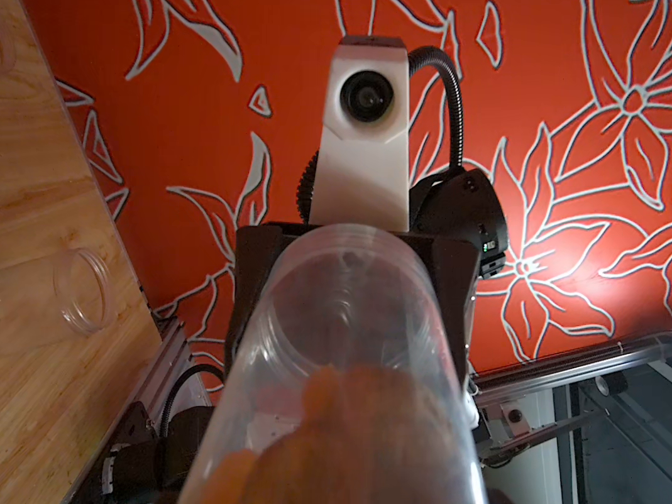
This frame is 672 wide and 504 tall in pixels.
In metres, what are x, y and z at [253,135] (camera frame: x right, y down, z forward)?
(-0.133, -0.176, 0.689)

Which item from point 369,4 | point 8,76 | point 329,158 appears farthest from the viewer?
point 369,4

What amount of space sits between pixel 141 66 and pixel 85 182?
0.20 meters

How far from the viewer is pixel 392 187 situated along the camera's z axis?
212 mm

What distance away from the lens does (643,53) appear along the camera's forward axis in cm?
68.3

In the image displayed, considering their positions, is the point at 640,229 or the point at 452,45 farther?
the point at 640,229

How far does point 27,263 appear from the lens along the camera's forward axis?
17.01 inches

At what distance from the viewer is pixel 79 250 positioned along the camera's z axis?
0.53 metres

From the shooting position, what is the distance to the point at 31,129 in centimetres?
49.3

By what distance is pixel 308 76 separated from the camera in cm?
66.7

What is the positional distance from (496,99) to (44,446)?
73.4 cm

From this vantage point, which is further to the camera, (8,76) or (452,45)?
(452,45)

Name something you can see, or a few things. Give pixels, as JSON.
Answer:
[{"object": "jar", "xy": [357, 308]}]

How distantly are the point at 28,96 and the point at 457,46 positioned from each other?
0.59 meters

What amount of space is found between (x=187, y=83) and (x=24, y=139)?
0.26 meters

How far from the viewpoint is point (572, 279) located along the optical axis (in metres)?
0.80

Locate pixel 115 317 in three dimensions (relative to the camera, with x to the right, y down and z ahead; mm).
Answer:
(-302, 83, 567)

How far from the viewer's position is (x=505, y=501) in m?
0.09
